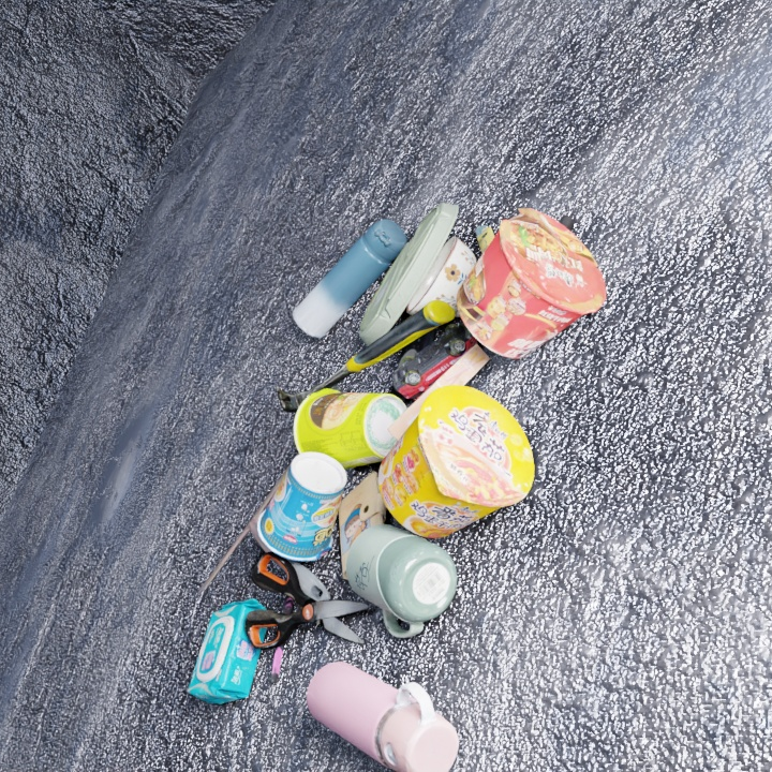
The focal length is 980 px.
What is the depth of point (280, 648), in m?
1.23
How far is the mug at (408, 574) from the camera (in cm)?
101.8
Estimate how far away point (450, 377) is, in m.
1.10
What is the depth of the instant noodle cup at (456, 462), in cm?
100.3
